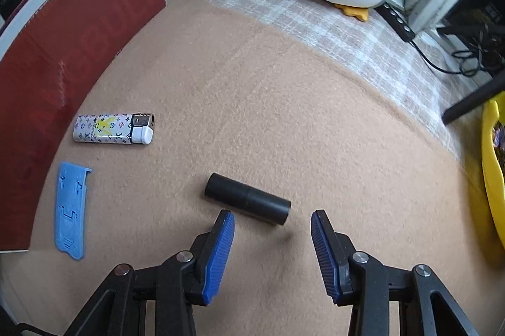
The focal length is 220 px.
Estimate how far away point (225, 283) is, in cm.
12.5
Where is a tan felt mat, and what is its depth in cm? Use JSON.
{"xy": [271, 91], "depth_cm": 16.0}
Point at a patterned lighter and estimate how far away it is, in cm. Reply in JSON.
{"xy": [114, 129], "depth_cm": 13.0}
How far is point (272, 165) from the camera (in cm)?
14.7
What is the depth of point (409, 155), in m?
0.162
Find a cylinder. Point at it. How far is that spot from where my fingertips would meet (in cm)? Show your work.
Where the fingertips would meet: at (273, 219), depth ≈ 12.9 cm
Cylinder: at (247, 198), depth ≈ 12.8 cm
Ahead = object depth − fingertip depth = 12.8 − 12.9 = -0.1 cm
Right of the fingertips ≈ -1.6 cm
Down from the fingertips ≈ -1.3 cm
Straight-line distance = √(ahead² + right² + down²) = √((-0.1)² + (-1.6)² + (-1.3)²) = 2.1 cm
